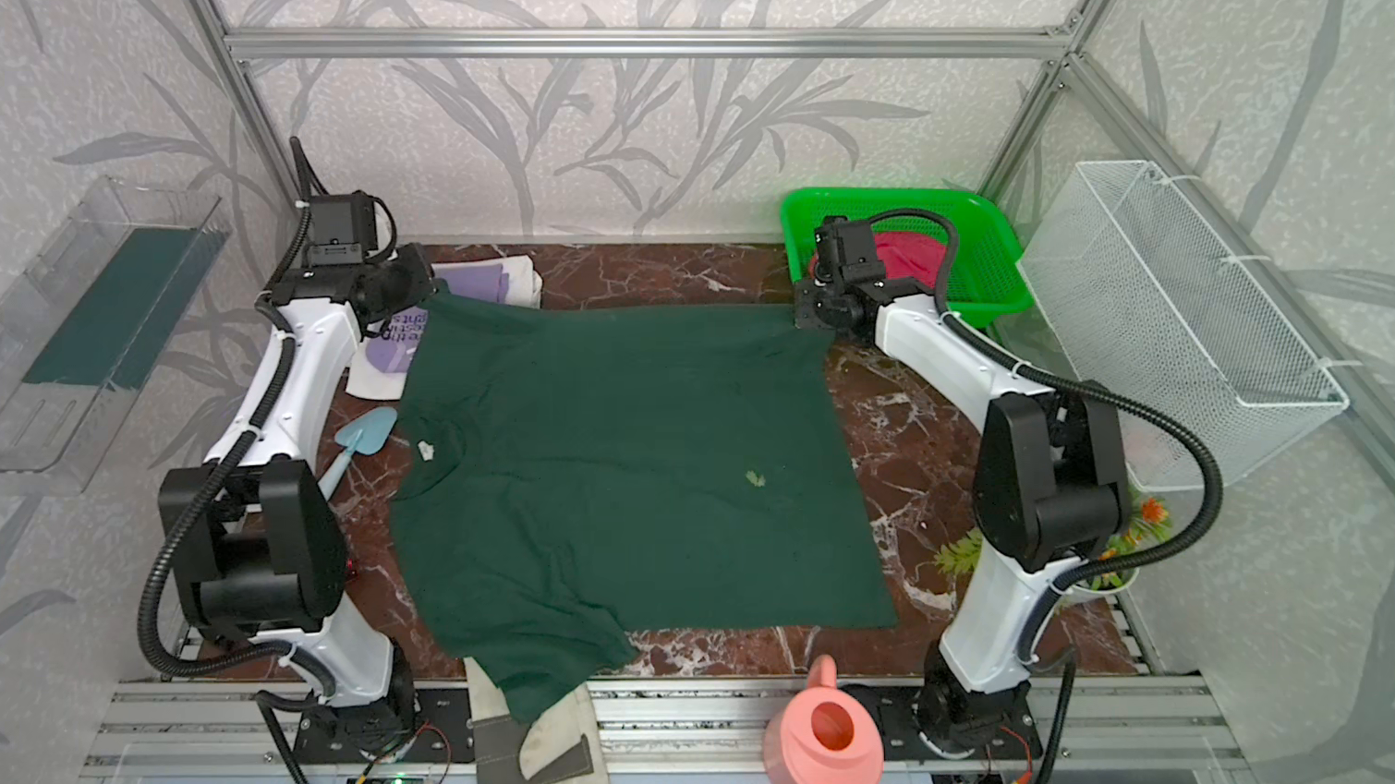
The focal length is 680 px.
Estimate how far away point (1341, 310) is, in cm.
63.9
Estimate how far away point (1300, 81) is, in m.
0.682
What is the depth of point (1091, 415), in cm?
51.2
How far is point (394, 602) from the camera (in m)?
0.842
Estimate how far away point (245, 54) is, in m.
0.969
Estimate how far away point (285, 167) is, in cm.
112.6
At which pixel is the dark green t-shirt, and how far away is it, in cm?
(540, 531), 89.1 cm
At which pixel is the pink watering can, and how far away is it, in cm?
(824, 745), 63.7 cm
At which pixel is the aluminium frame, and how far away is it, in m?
(141, 735), 0.759 m
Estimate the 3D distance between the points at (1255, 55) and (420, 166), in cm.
110.3
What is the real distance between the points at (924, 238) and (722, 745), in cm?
87.8
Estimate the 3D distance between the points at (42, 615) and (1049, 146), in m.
1.427
